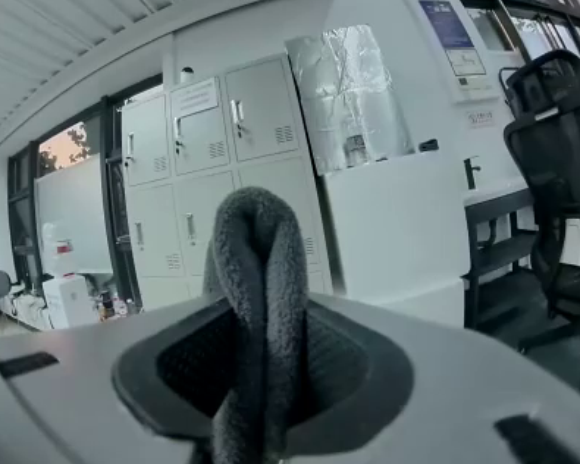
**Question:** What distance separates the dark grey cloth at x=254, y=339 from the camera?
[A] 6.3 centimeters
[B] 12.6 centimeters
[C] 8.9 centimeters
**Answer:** C

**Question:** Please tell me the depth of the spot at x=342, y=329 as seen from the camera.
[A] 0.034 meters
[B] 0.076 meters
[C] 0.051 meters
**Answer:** B

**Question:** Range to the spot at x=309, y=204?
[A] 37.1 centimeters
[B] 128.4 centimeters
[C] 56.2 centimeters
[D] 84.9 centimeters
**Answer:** D

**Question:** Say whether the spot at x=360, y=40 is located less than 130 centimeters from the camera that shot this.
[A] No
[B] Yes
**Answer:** B

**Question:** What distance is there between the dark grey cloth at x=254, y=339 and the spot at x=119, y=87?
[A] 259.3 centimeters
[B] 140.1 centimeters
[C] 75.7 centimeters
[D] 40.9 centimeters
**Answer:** A

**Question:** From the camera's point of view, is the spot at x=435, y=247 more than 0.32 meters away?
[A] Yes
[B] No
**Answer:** A

